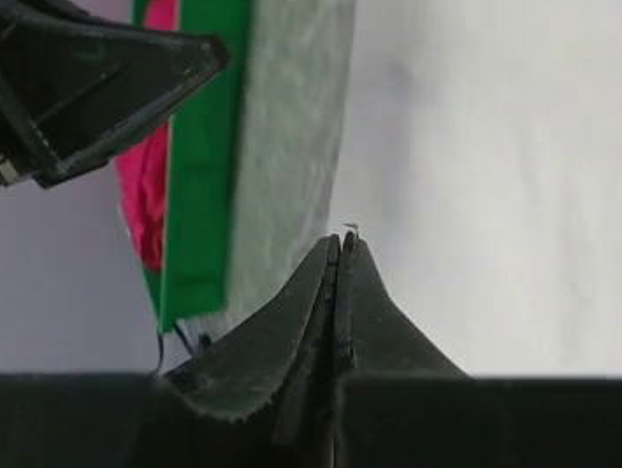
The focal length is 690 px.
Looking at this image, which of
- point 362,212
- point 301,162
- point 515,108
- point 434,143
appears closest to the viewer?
point 515,108

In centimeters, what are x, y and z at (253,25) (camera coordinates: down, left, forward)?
(-17.7, 4.8, 57.7)

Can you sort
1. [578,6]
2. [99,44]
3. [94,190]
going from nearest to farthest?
1. [578,6]
2. [99,44]
3. [94,190]

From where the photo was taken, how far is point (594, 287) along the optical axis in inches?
8.96

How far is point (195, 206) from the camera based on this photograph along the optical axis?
66.2 centimetres

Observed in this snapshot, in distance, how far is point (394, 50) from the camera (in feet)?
1.177

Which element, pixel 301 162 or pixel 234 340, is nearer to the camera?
pixel 234 340

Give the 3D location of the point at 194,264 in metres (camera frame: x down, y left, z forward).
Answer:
(0.029, 0.113, 0.694)

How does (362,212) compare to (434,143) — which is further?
(362,212)

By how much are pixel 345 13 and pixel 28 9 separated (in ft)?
0.613

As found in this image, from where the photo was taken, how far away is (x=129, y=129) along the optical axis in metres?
0.300

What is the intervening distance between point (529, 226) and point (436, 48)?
107 mm

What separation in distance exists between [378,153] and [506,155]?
4.66 inches

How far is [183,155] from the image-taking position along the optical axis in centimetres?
63.0

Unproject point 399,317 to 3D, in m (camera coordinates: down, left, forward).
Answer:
(0.012, -0.013, 0.099)

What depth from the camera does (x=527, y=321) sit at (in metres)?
0.262

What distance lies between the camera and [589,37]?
0.743 feet

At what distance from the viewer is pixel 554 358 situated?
0.249 m

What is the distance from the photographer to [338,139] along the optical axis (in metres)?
0.441

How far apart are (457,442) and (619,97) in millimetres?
209

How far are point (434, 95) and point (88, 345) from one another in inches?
31.38

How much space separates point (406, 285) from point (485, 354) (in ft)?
0.230

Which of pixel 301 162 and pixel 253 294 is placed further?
pixel 253 294
